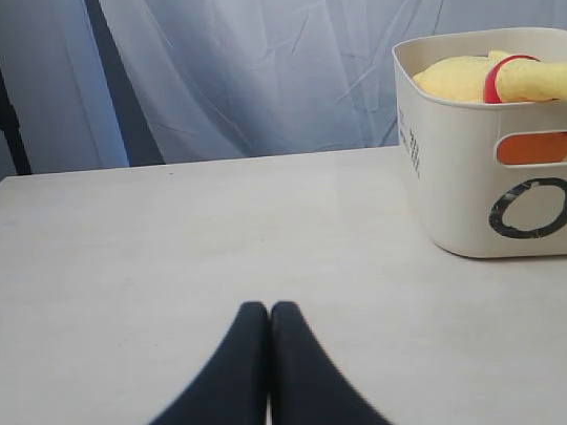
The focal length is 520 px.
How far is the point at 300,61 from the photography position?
0.818 metres

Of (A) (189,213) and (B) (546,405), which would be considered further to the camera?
(A) (189,213)

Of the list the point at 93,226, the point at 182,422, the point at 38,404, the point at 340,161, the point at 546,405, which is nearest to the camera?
the point at 182,422

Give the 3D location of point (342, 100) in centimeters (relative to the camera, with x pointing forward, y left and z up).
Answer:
(84.3, -9.7, 18.3)

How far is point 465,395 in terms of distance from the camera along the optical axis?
341mm

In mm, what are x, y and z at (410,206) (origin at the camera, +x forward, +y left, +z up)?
(555, -134, 7)

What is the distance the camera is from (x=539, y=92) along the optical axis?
35.6 centimetres

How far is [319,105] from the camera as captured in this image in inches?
33.75

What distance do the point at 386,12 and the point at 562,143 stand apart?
434 mm

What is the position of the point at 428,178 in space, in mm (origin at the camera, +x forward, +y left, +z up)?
(439, -122, 28)

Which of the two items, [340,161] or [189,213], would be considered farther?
[340,161]

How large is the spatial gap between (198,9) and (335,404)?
83.2cm

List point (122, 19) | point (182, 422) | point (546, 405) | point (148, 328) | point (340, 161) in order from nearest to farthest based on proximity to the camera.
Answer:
1. point (182, 422)
2. point (546, 405)
3. point (148, 328)
4. point (340, 161)
5. point (122, 19)

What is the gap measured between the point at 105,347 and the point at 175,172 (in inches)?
13.03

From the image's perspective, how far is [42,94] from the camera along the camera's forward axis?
1.100m

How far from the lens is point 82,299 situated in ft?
1.528

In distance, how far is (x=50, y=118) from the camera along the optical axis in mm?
1128

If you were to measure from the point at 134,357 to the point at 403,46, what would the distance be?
1.374ft

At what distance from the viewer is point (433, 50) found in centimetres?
58.1

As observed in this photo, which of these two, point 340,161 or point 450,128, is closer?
point 450,128

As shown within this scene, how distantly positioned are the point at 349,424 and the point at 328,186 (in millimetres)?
548

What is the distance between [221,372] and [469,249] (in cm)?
39.7

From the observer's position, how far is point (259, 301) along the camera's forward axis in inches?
17.25
